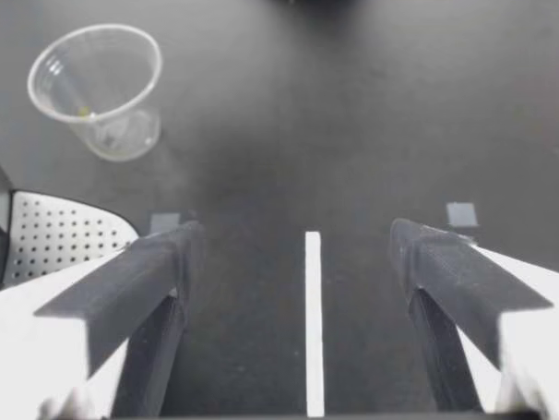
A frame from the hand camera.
The tape strip @ (314, 321): less than 200mm from camera?
a) No
b) Yes
a

Judging by depth only, is the spot at (298, 318) nearer to the viewer than the spot at (266, 80)?
a) Yes
b) No
a

i need the depth for the cup @ (100, 90)
a) 895mm
b) 254mm
c) 477mm
c

How far is the spot at (117, 182) from where the picture was taken?
a) 841mm
b) 246mm
c) 455mm
d) 133mm
c

What's the distance from my viewpoint to the spot at (302, 348)?
a) 171mm
b) 375mm
b

What is the Euclidean distance between the cup @ (100, 90) and the tape strip @ (314, 321)?
a) 437mm
b) 87mm
c) 255mm
d) 149mm
c

